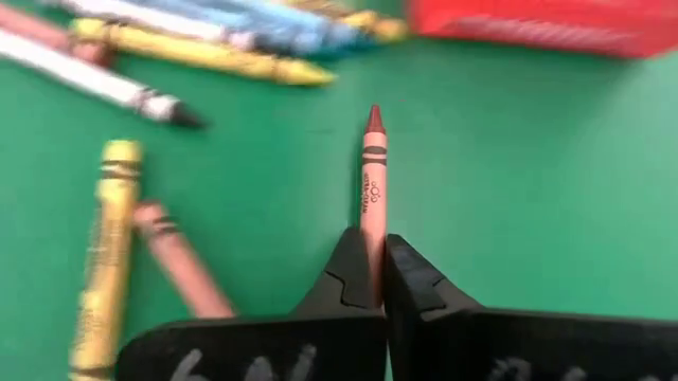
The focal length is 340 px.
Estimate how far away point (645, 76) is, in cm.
17.9
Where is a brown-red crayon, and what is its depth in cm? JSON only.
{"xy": [375, 142], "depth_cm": 12.2}
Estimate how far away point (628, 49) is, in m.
0.159
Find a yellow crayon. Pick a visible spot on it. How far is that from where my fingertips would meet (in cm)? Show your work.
Where the fingertips would meet: at (375, 249), depth: about 10.9 cm
Yellow crayon: at (102, 295), depth: about 10.1 cm
Forward = object depth - fingertip depth = 10.1 - 10.9 = -0.8 cm
Right of the fingertips: about -8.3 cm
Down from the fingertips: about 1.3 cm
Distance = sqrt(forward^2 + right^2 + down^2) = sqrt((-0.8)^2 + (-8.3)^2 + 1.3^2) = 8.4 cm
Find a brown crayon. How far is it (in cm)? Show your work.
Position in the image: (173, 252)
Edges: (166, 273), (195, 254)
Span in the image = sqrt((195 - 166)^2 + (273 - 254)^2) = 35 px
Actual span: about 1.1 cm
Depth = focal length * actual span / span in the image = 340 * 1.1 / 35 = 10.7 cm
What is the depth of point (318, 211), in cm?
12.7
